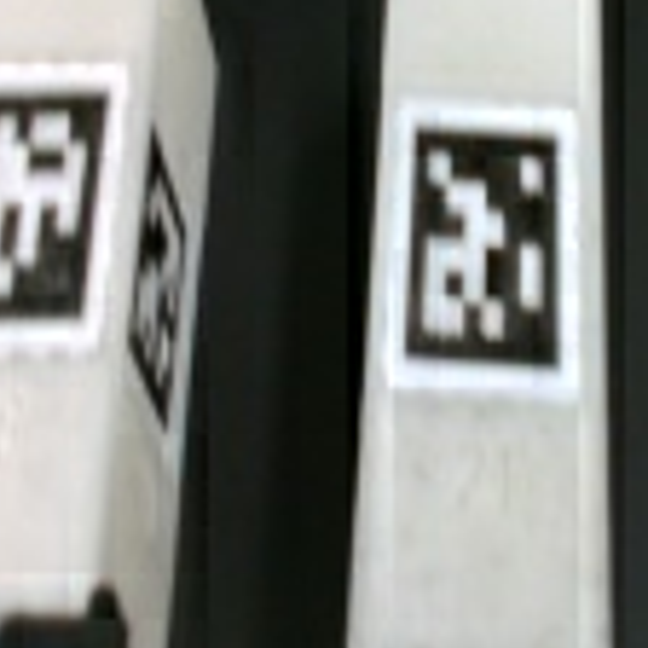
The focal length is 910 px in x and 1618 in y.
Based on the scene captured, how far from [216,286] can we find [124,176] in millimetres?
29

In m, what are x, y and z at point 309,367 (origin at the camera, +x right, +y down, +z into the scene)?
(-0.002, 0.004, 0.148)

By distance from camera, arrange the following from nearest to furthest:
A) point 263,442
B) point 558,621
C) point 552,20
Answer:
point 558,621 < point 552,20 < point 263,442

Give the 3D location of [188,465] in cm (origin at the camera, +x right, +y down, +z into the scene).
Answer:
(-2.1, 1.2, 14.6)

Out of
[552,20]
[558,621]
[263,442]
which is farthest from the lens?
[263,442]

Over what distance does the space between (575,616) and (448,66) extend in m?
0.046

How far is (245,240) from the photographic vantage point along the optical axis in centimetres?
15.4

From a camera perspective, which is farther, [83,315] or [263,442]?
[263,442]

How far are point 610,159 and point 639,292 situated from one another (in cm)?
1.5

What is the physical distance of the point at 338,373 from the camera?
147 millimetres

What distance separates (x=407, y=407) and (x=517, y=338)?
0.58 inches

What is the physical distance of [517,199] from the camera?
0.386 ft

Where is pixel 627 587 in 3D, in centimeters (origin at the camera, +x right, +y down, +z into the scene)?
(4.5, 2.2, 13.4)

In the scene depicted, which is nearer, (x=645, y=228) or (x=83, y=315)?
(x=83, y=315)

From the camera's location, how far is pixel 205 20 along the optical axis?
0.505ft

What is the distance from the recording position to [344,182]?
15.5 cm

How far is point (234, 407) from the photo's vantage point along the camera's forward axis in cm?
14.8

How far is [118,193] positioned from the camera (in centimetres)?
12.5

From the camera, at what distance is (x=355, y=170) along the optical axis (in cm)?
15.5

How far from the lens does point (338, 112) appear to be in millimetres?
159
